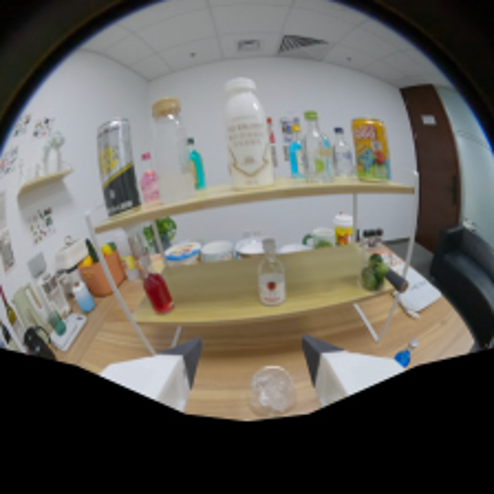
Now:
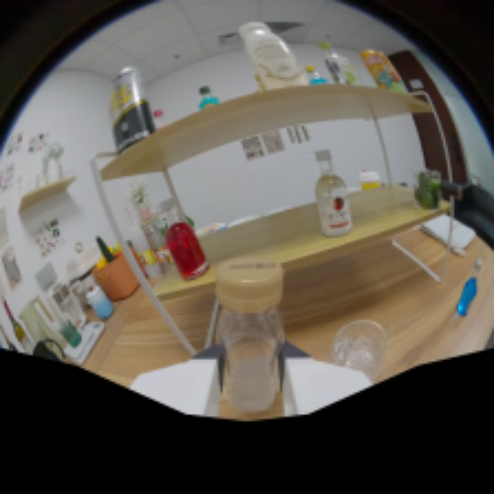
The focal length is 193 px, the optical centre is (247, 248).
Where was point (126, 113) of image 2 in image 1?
[113, 181]
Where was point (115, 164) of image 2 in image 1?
[106, 226]
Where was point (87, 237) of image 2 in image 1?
[76, 229]
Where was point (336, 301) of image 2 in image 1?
[276, 338]
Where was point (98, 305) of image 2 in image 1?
[82, 300]
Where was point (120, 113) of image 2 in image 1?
[108, 178]
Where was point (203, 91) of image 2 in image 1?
[190, 141]
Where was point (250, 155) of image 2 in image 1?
hidden
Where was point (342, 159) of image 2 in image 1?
hidden
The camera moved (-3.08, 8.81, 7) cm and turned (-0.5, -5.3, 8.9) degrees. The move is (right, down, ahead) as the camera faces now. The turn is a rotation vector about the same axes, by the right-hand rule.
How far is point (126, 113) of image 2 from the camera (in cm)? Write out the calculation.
Same point in image 1: (113, 181)
Lens distortion: too large to triangulate
Depth ≈ 14.1 cm
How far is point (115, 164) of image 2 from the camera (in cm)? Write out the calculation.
Same point in image 1: (106, 226)
Lens distortion: too large to triangulate
Depth ≈ 15.6 cm
